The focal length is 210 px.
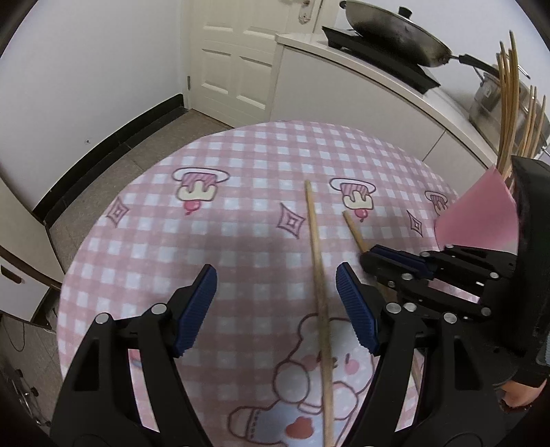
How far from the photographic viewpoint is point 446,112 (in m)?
0.31

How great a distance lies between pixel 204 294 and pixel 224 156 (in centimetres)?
14.5

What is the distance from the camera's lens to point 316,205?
0.616ft

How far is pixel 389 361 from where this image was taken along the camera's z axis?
0.152 ft

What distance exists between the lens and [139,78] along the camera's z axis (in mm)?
924

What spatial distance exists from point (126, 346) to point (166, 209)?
12.1cm

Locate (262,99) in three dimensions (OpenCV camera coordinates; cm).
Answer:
(-7.4, -61.8, 104.9)

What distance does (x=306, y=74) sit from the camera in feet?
1.25

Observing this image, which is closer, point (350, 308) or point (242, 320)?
point (350, 308)

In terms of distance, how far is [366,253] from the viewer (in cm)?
15.6

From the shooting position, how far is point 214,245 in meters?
0.15

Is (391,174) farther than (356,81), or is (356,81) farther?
(356,81)

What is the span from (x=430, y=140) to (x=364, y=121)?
0.15 m

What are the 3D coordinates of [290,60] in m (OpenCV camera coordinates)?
(0.030, -0.328, 0.373)

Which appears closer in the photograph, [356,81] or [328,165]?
[328,165]

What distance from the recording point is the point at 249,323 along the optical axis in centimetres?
12.6

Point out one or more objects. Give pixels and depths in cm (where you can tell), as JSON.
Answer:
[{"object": "wooden chopstick", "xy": [318, 275], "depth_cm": 15.1}, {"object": "round table", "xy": [241, 158], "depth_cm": 20.4}, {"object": "white counter", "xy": [361, 65], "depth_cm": 30.9}, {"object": "pink holder", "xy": [481, 213]}, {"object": "wok", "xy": [388, 34]}, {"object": "white door", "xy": [237, 58], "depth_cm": 92.3}]

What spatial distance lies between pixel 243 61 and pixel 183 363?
4.019 ft
